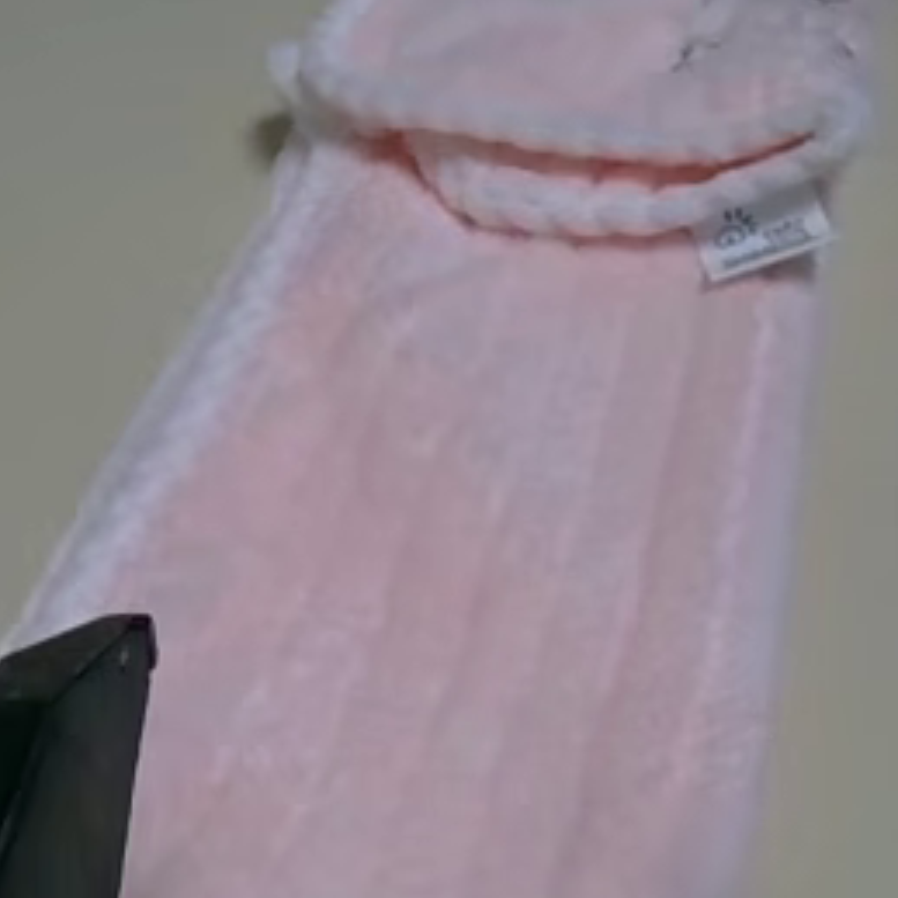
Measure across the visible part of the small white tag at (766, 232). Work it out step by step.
Physical size ≈ 2.8 cm
Opposite edges: (698, 255), (823, 213)
Size in the image = √((823 - 698)² + (255 - 213)²) = 132 px
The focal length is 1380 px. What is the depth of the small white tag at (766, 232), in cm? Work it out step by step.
Depth = focal length × physical size / size in the image = 1380 × 2.8 / 132 = 29.3 cm
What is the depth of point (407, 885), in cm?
19.3
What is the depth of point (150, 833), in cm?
20.0
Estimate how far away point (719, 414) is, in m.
0.250
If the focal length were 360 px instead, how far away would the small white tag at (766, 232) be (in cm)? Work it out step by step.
Depth = focal length × physical size / size in the image = 360 × 2.8 / 132 = 7.6 cm
